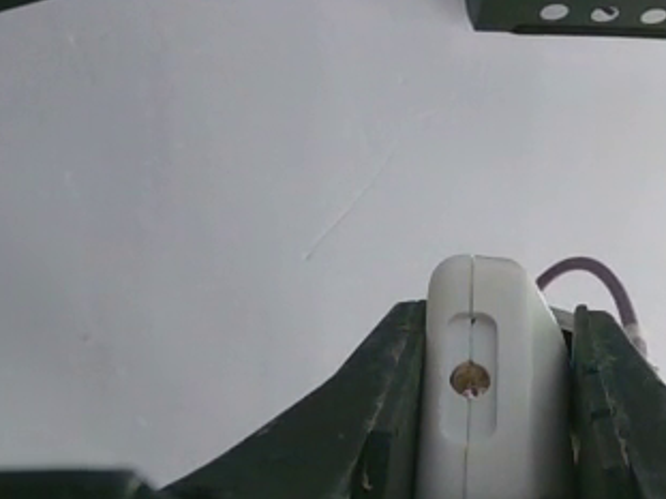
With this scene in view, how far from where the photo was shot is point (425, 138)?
77.7 cm

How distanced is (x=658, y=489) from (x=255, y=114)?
707 millimetres

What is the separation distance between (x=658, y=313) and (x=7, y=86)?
22.77 inches

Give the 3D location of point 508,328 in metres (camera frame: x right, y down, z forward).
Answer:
(0.023, 0.010, 0.121)

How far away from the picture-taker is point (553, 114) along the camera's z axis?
2.562ft

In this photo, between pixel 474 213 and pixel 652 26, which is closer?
pixel 652 26

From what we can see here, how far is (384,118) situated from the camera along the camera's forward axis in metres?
0.770

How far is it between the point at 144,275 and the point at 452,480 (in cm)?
69.0

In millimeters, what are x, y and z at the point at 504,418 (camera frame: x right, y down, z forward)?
(21, 21, 113)

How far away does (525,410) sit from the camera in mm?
114

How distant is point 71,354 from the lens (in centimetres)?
79.0

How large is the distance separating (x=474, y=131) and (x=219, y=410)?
1.042ft

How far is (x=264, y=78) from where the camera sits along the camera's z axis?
75.6 cm

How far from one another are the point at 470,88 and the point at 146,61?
0.257 metres

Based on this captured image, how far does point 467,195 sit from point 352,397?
2.298 ft

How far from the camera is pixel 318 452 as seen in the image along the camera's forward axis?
0.088m

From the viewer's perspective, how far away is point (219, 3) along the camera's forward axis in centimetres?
74.0

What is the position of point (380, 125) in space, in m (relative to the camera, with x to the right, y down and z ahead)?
(0.041, -0.103, 0.771)

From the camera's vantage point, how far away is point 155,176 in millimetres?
765
